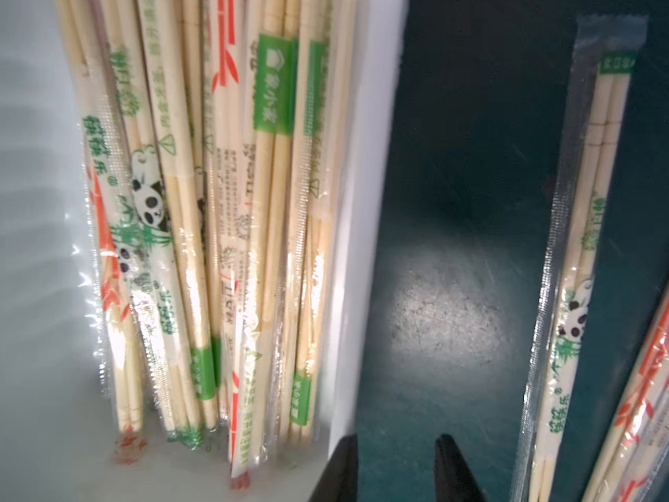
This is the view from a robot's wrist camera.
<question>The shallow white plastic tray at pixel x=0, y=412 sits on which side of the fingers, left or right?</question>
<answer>left</answer>
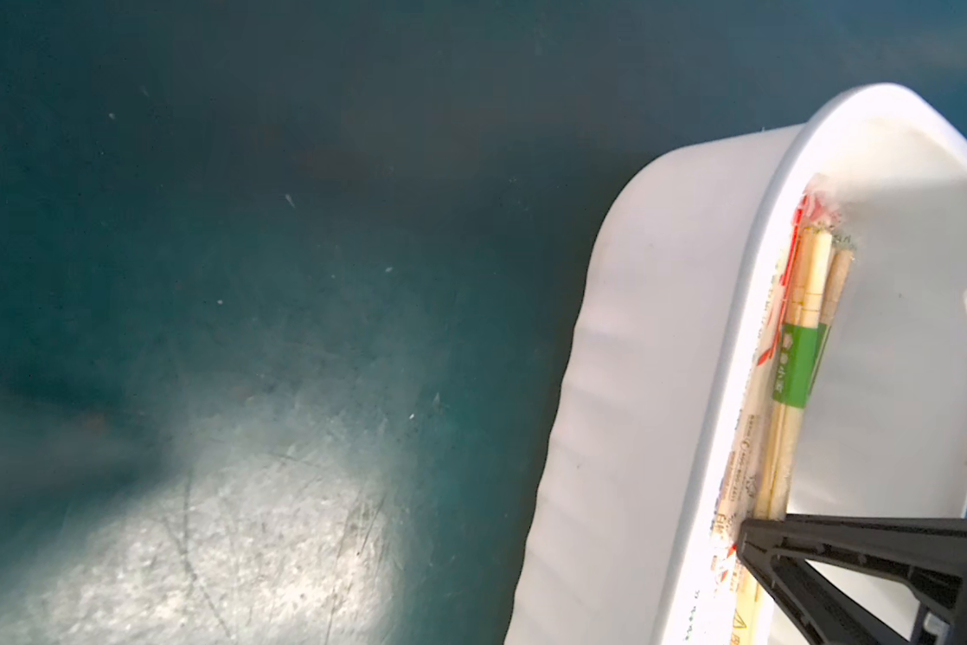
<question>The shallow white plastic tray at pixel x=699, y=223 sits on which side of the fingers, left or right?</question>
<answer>right</answer>
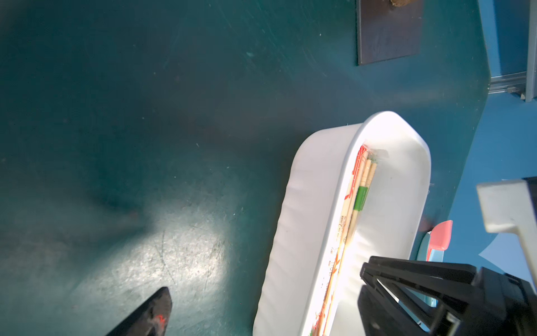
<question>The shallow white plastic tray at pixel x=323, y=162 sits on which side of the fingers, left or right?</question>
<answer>right</answer>
